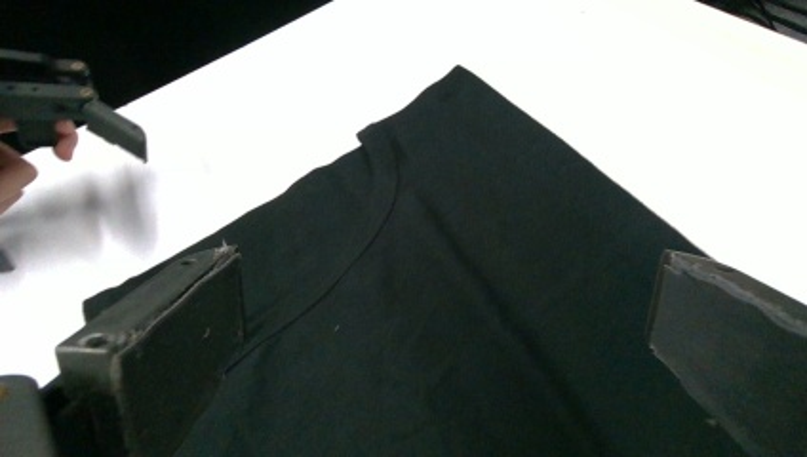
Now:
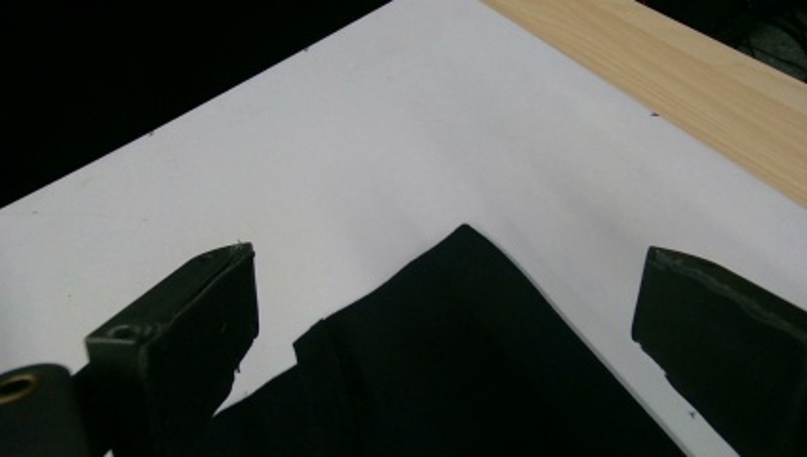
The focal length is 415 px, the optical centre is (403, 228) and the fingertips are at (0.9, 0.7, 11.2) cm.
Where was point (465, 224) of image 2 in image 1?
[459, 66]
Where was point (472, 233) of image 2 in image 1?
[467, 73]
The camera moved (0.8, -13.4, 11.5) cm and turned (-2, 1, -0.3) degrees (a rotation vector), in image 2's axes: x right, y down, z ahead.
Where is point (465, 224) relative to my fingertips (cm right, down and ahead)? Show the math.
Same point in image 1: (459, 66)
Lens distortion: small
Corrected for the turn = (459, 66) rotated by (2, -1, 0.3) degrees = (453, 50)
Disparity in y = 50 - 224 = -174 px
Pixels from centre = 50 - 228 = -178 px
Depth = (focal length · move down - pixels from centre · move ahead) / disparity = (415 · (-13.4) - (-178) · 11.5) / (-174) = (-5561 - (-2047)) / (-174) = -3514 / (-174) = 20.2 cm
Right of the camera = (x - centre x) · depth / focal length = (465 - 403) · 20.2 / 415 = 3.0 cm
Down from the camera = (y - centre y) · depth / focal length = (224 - 228) · 20.2 / 415 = -0.2 cm
Offset = (right, down, depth) - fingertips = (3.0, -0.2, 20.2) - (0.9, 0.7, 11.2) = (2.1, -0.9, 9.0) cm
Is that point where the fingertips would close? no
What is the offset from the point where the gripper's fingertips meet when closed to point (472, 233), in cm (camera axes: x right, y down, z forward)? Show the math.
Same point in image 1: (467, 73)
Lens distortion: small
Corrected for the turn = (467, 73) rotated by (2, -1, 0.3) degrees = (461, 57)
Disparity in y = 57 - 233 = -176 px
Pixels from centre = 57 - 228 = -171 px
Depth = (focal length · move down - pixels from centre · move ahead) / disparity = (415 · (-13.4) - (-171) · 11.5) / (-176) = (-5561 - (-1966.5)) / (-176) = -3594.5 / (-176) = 20.4 cm
Right of the camera = (x - centre x) · depth / focal length = (472 - 403) · 20.4 / 415 = 3.4 cm
Down from the camera = (y - centre y) · depth / focal length = (233 - 228) · 20.4 / 415 = 0.2 cm
Offset = (right, down, depth) - fingertips = (3.4, 0.2, 20.4) - (0.9, 0.7, 11.2) = (2.5, -0.5, 9.2) cm
Is that point where the fingertips would close? no
